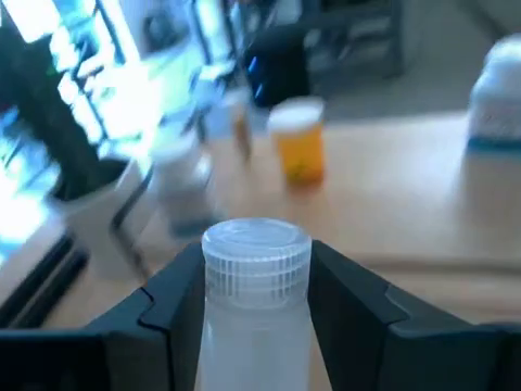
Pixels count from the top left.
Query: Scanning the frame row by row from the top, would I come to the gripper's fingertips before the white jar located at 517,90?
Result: no
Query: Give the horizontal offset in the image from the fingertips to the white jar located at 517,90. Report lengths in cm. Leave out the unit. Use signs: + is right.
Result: 19.4
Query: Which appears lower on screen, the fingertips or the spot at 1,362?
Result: the spot at 1,362
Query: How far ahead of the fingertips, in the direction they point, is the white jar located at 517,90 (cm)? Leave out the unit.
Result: 15.7
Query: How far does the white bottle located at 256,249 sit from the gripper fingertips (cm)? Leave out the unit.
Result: 1.4
